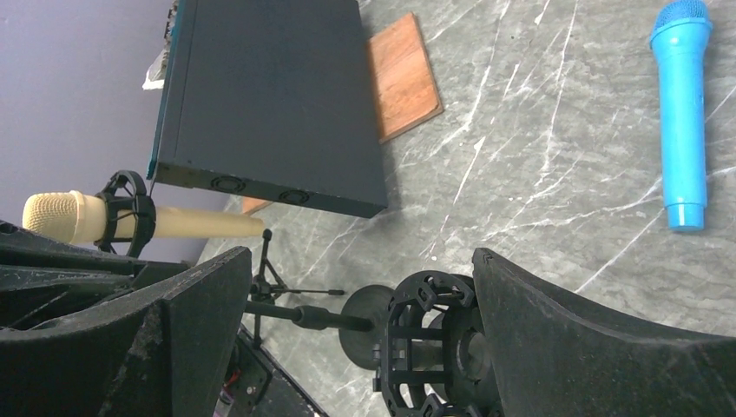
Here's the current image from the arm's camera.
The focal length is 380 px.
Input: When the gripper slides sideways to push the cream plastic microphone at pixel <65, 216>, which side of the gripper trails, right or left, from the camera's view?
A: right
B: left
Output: A
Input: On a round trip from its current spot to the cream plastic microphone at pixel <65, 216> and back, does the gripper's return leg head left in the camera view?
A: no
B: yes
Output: A
